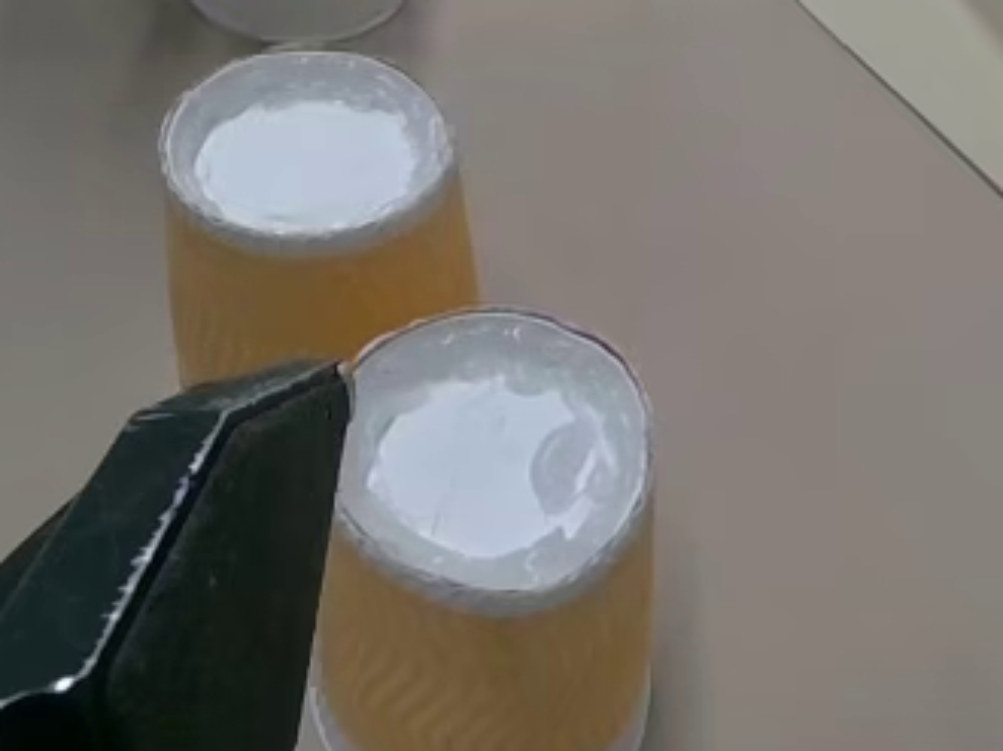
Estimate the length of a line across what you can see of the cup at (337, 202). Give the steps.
Real span: about 5.3 cm
Edges: (170, 228), (461, 183)
Apparent span = sqrt((461 - 170)^2 + (228 - 183)^2) = 294 px
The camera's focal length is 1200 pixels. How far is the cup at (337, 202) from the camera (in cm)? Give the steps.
Depth = focal length * real span / apparent span = 1200 * 5.3 / 294 = 21.6 cm
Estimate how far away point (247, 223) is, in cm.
21.1
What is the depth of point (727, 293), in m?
0.33
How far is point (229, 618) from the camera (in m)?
0.07
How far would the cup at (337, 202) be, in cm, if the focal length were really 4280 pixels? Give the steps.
Depth = focal length * real span / apparent span = 4280 * 5.3 / 294 = 77.2 cm
